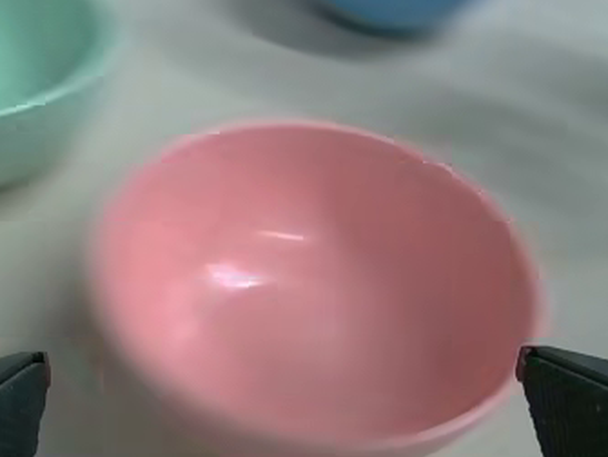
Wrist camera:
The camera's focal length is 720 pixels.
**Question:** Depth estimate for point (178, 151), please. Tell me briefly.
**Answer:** It's 24.2 cm away.

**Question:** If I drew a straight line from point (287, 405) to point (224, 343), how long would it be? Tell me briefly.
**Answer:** ~3.2 cm

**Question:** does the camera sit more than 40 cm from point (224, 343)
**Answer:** no

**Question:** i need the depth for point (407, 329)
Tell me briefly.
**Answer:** I'd say 25.3 cm.

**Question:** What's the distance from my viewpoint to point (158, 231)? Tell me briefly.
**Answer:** 23.8 cm from the camera.

